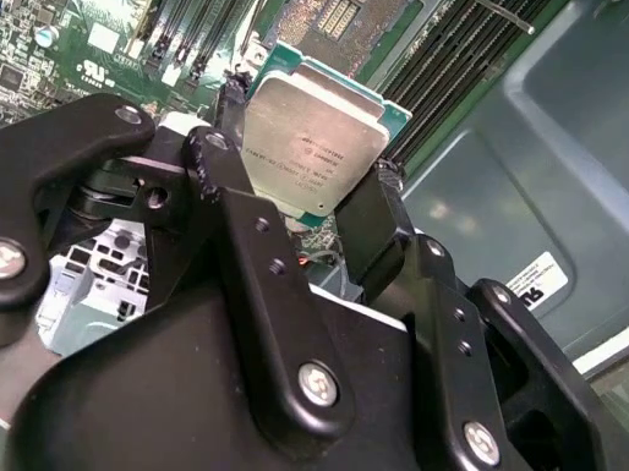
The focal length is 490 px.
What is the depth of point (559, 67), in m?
0.224
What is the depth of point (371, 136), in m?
0.145
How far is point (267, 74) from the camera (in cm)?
13.9
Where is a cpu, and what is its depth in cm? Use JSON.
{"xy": [312, 146], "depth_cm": 14.6}
